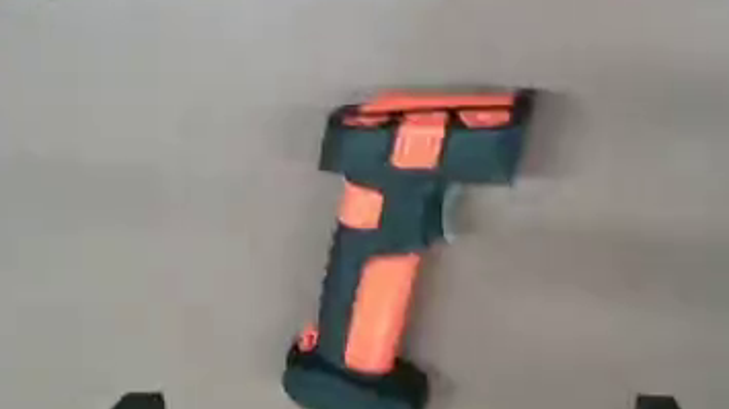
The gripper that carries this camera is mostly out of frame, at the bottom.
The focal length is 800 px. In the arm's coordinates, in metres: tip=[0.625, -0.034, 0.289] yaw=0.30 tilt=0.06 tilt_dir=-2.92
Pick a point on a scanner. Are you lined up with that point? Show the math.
Scanner: at (387, 255)
Where the gripper would land: (472, 179)
Gap right in the picture: about -0.042 m
Gap up in the picture: about -0.035 m
Picture right, in the arm's axes = (cos(yaw), sin(yaw)) = (cos(0.30), sin(0.30)) = (0.955, 0.296)
Picture up, in the arm's axes = (-sin(yaw), cos(yaw)) = (-0.296, 0.955)
Move = gap right * picture right + gap up * picture up = -0.042 * (0.955, 0.296) + (-0.035) * (-0.296, 0.955) = (-0.030, -0.046) m
Target = tip + move = (0.625, -0.034) + (-0.030, -0.046) = (0.595, -0.080) m
Distance to move = sqrt((-0.030)^2 + (-0.046)^2) = 0.055 m
Lined up (within 0.02 m)? 0.055 >= 0.02, so no
